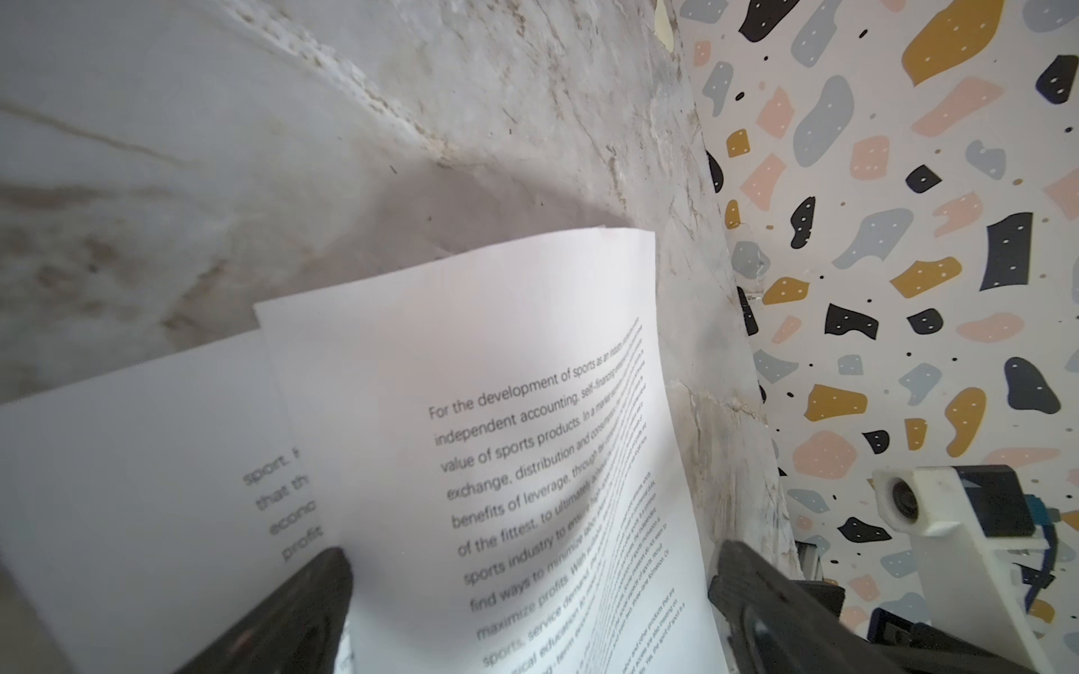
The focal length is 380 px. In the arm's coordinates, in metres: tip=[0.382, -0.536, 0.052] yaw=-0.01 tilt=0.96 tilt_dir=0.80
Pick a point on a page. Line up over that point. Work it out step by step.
Page: pixel (159, 506)
Where the gripper would land: (449, 544)
Offset right in the picture ≈ -0.068 m
Offset up in the picture ≈ 0.019 m
Picture right, in the arm's axes = (cos(yaw), sin(yaw)) = (cos(-0.01), sin(-0.01)) = (1.000, -0.010)
Picture up, in the arm's axes = (-sin(yaw), cos(yaw)) = (0.010, 1.000)
Move = offset right × picture right + offset up × picture up = -0.068 × (1.000, -0.010) + 0.019 × (0.010, 1.000) = (-0.068, 0.020) m
Goal = tip + move = (0.382, -0.536) + (-0.068, 0.020) = (0.314, -0.516) m
Distance to move = √((-0.068)² + 0.020²) = 0.071 m
Already lined up (within 0.02 m)? 0.071 ≥ 0.02, so no
